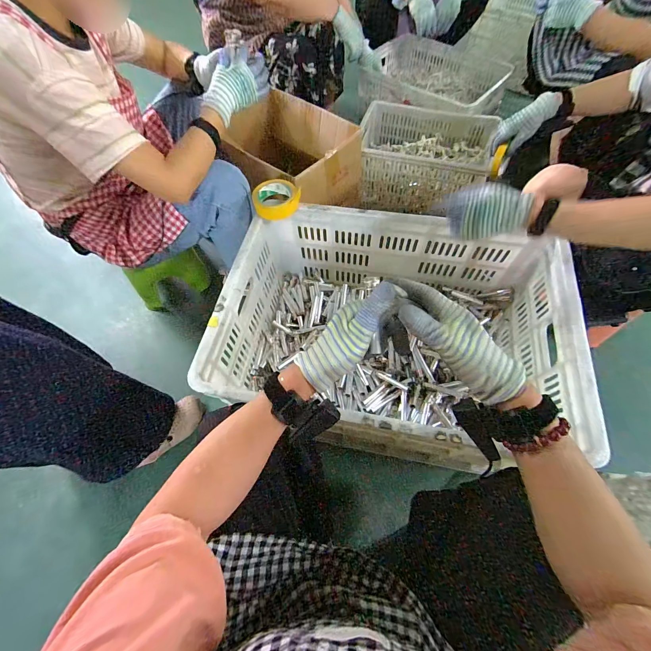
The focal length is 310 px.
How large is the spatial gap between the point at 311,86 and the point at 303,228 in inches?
25.68

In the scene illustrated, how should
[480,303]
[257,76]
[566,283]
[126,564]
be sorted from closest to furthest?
[126,564] < [566,283] < [257,76] < [480,303]

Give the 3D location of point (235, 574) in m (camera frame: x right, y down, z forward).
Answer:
(-0.114, 0.313, 0.390)

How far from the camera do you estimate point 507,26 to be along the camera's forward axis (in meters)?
1.409

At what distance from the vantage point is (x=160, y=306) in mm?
1050

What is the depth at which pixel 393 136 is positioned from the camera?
1202mm

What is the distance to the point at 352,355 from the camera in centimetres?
34.9

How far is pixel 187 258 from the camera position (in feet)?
3.423

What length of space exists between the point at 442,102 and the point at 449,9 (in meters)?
0.343

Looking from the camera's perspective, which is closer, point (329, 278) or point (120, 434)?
point (120, 434)

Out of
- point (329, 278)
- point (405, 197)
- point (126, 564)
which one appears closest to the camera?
point (126, 564)

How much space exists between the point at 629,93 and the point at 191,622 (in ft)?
3.973

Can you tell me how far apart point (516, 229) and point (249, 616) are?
70.9 centimetres

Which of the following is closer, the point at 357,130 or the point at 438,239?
the point at 438,239

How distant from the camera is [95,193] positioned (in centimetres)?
71.2

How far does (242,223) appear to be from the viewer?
74.9cm

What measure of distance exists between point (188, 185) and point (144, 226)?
0.186 meters

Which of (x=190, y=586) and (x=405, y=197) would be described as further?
(x=405, y=197)

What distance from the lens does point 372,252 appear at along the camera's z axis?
79.9cm

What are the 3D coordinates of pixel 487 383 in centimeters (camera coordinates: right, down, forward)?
(17.1, 6.1, 32.7)

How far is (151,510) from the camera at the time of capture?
1.098 feet

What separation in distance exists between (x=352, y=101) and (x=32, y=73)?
1120mm

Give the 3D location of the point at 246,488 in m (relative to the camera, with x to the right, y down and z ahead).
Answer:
(-0.094, 0.194, 0.370)
